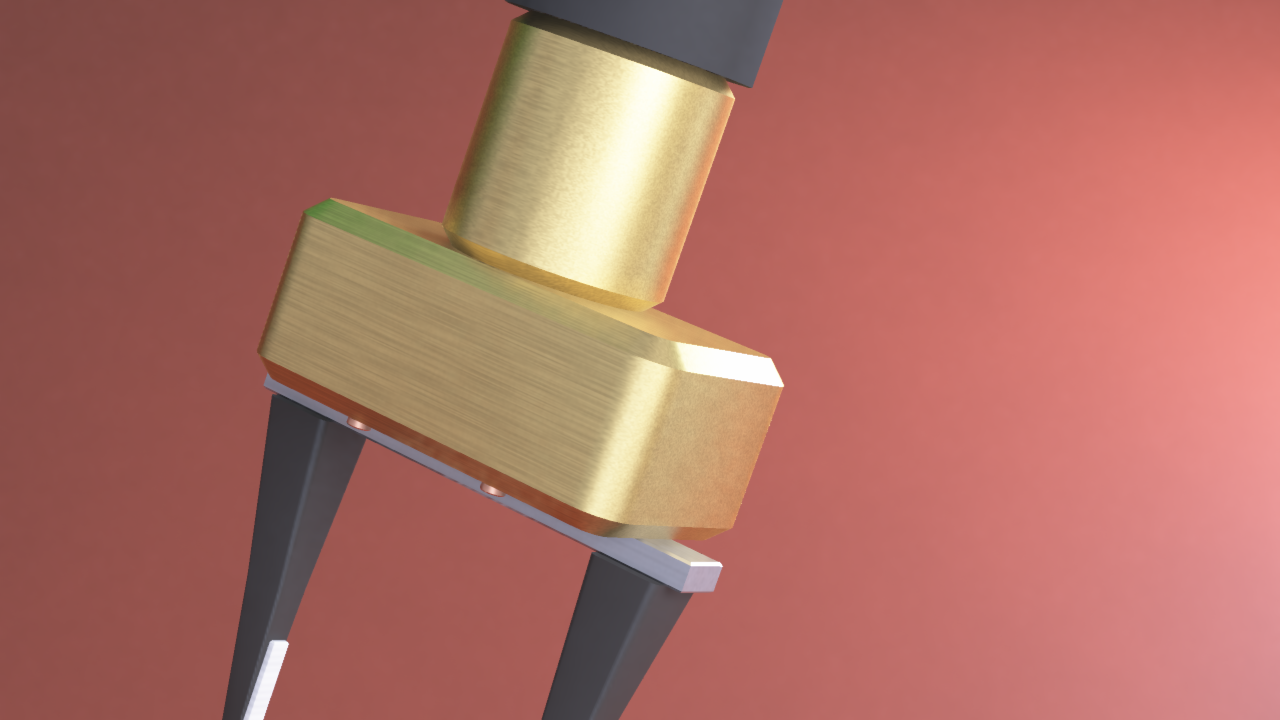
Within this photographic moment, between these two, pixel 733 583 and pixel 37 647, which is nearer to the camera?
pixel 37 647

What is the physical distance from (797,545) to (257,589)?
23.71 inches

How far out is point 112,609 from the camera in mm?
937

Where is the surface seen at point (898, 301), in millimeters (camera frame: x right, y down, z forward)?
(140, -32, 1208)

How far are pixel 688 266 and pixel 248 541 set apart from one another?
0.324m

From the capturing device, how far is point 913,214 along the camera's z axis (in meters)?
1.279

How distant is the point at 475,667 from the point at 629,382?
0.573 m

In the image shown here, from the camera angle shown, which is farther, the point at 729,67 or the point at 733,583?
the point at 733,583

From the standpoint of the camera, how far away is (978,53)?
144.5 cm

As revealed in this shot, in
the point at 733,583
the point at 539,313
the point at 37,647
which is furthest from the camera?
the point at 733,583

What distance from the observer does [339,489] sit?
0.457 metres

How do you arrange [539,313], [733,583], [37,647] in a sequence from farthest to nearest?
1. [733,583]
2. [37,647]
3. [539,313]

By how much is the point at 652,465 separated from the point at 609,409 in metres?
0.013

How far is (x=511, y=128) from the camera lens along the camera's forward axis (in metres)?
0.410

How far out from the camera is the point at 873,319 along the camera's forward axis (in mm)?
1191

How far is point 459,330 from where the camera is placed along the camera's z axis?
40.8 cm

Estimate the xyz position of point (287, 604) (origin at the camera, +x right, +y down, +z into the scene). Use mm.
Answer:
(-72, 50, 456)

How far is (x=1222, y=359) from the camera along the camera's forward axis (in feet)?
3.977

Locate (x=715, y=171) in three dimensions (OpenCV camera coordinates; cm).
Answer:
(4.3, -10.8, 128.2)

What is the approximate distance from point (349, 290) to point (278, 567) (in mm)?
66

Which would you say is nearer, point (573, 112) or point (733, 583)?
point (573, 112)

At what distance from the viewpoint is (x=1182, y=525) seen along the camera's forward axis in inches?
43.06

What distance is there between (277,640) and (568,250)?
111 mm
